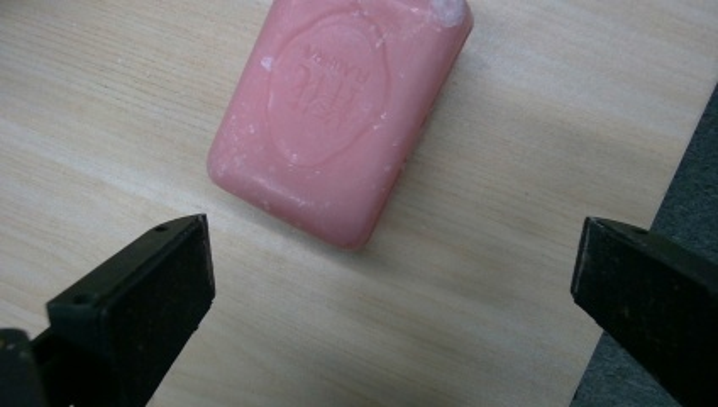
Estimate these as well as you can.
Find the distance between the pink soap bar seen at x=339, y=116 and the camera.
~100 millimeters
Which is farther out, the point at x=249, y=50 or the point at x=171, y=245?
the point at x=249, y=50
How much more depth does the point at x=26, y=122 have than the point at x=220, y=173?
~40 millimeters
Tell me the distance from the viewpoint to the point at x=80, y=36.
~141 millimeters
